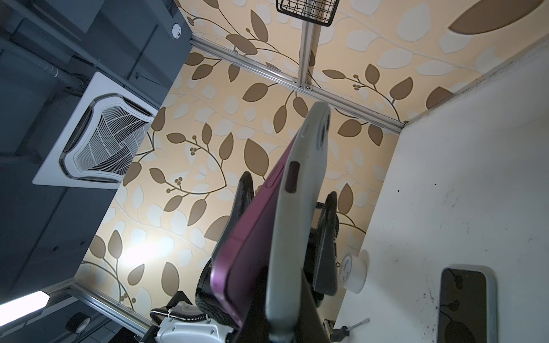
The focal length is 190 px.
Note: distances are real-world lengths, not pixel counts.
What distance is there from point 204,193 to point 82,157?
172.9 cm

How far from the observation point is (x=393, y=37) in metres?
0.461

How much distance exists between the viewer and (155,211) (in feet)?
2.523

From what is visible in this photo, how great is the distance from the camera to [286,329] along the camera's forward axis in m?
0.058

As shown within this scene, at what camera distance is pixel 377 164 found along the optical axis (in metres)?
0.768

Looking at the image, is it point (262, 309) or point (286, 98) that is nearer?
point (262, 309)

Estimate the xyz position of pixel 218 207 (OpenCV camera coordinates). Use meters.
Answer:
(-0.250, 0.152, 0.763)

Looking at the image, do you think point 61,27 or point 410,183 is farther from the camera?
point 61,27

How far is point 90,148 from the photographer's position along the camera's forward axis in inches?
68.28

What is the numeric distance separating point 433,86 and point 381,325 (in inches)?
23.04

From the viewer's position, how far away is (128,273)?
2.431 feet

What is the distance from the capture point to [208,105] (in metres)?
0.827

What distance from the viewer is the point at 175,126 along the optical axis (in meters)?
0.817

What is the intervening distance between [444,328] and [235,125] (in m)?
0.785

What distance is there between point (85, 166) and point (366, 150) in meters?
2.345

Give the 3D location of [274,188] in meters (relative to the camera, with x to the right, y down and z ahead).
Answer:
(-0.003, 0.009, 0.088)

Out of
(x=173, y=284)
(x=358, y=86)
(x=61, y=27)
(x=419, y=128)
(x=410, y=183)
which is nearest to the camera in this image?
(x=410, y=183)

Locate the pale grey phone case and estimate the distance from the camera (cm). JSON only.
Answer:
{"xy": [296, 208], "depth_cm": 7.6}
